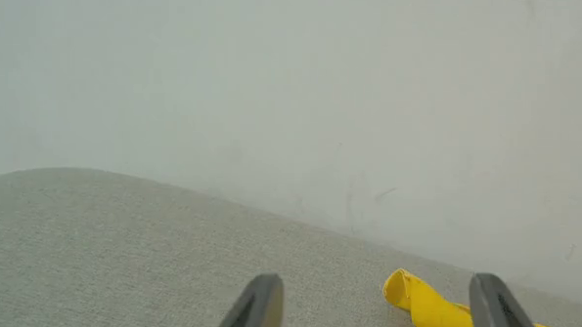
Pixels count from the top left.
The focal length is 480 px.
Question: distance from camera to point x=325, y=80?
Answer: 0.517 metres.

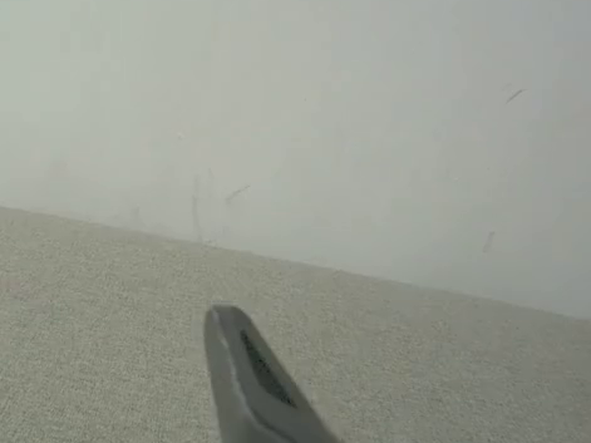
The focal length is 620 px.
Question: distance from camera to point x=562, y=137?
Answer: 0.581 metres.

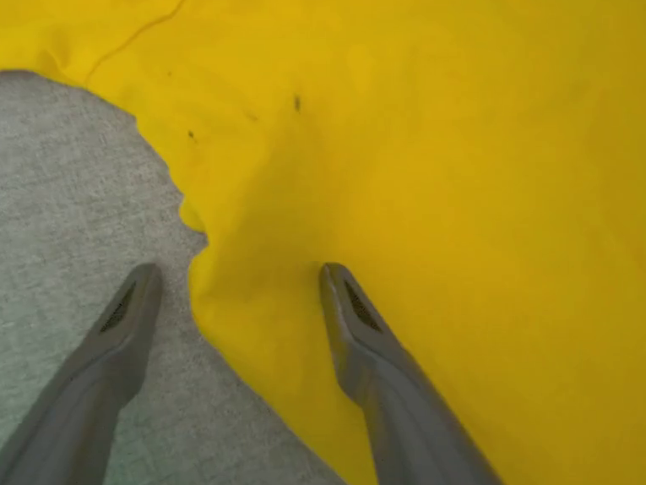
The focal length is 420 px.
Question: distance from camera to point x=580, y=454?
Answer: 0.119 metres.

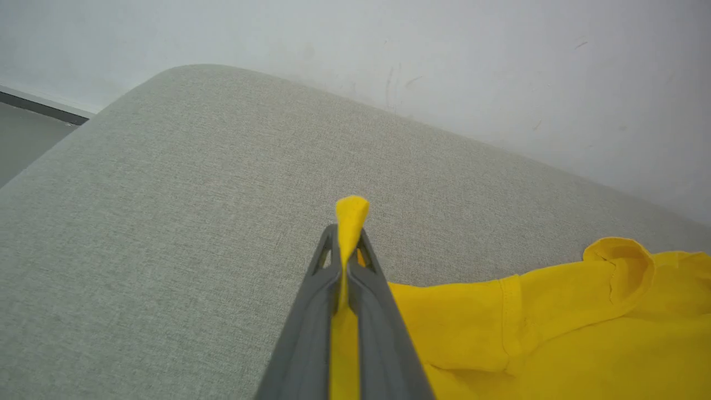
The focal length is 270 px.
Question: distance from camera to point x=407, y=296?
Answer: 0.166 metres.

